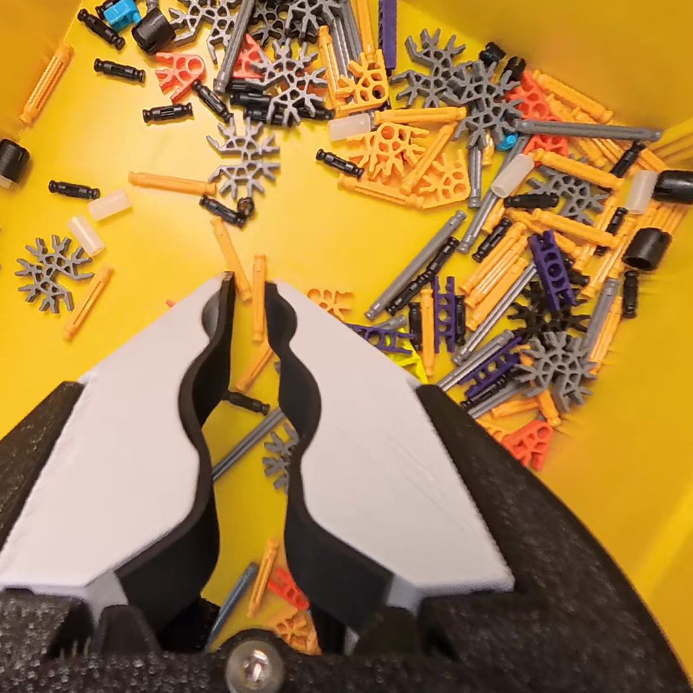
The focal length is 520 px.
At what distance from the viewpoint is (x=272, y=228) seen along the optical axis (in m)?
0.151

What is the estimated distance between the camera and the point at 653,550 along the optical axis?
0.129 m

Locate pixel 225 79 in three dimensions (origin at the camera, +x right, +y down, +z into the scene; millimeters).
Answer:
(-36, -75, 139)

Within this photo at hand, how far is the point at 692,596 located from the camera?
0.119 m

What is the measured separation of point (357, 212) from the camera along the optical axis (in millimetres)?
155

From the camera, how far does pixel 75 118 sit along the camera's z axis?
138 millimetres

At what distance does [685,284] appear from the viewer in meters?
0.158

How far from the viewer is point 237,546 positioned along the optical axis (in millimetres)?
159

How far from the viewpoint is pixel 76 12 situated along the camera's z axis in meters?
0.136

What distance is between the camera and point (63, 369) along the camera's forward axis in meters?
0.144

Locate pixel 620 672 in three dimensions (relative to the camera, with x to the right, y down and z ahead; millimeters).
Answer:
(28, 34, 63)

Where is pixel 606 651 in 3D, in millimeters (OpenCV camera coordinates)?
(27, 33, 64)
